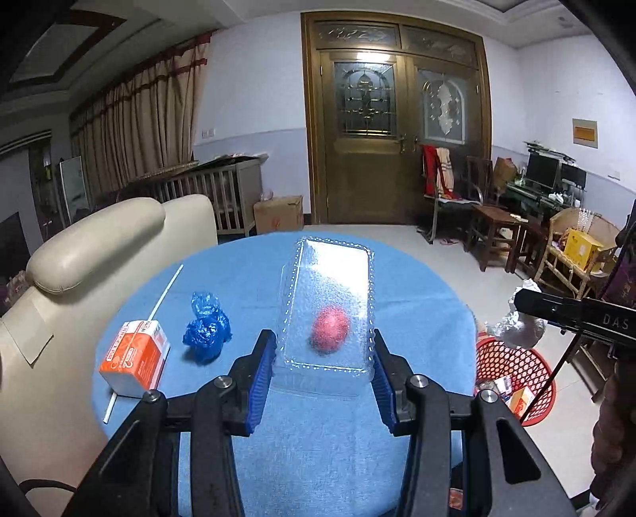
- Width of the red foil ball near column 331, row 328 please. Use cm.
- Approx. 1.6 cm
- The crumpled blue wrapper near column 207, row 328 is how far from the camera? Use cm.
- Approx. 38.0 cm
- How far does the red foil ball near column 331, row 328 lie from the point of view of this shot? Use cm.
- Approx. 10.2 cm
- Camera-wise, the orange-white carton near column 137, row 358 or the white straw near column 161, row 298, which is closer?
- The orange-white carton
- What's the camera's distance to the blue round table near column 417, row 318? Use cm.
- Approx. 45.8 cm
